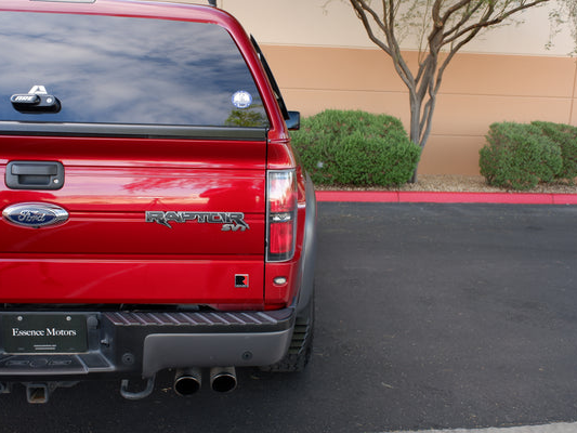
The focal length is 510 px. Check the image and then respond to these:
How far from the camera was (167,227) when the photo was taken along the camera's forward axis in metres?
2.03

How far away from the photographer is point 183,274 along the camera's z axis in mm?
2097

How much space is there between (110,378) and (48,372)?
24 cm

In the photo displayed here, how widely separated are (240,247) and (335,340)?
1.79 m

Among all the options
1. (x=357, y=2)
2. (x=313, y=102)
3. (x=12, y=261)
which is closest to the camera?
(x=12, y=261)

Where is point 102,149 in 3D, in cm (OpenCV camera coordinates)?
(-72, -26, 200)

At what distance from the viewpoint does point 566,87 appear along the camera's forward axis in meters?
11.5

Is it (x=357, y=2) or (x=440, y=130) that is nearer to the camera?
(x=357, y=2)

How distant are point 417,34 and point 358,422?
10.1 meters

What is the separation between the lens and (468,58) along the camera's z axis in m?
11.3

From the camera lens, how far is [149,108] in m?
2.15

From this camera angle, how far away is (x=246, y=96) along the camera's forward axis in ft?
7.50

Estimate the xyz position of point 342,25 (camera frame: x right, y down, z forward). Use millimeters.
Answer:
(1167, -4115, 11062)

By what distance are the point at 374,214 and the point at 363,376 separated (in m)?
4.84

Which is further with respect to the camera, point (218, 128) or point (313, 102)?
point (313, 102)

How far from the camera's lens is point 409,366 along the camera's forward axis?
328 cm

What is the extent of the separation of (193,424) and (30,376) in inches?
35.8

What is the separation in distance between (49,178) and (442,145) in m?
10.6

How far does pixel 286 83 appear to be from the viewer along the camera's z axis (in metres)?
11.2

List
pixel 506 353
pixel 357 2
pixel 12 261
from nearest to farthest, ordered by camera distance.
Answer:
pixel 12 261, pixel 506 353, pixel 357 2

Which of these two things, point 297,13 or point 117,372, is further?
point 297,13

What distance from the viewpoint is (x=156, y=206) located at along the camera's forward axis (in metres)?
2.02

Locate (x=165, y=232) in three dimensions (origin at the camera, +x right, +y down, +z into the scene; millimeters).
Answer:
(-488, 62, 2039)
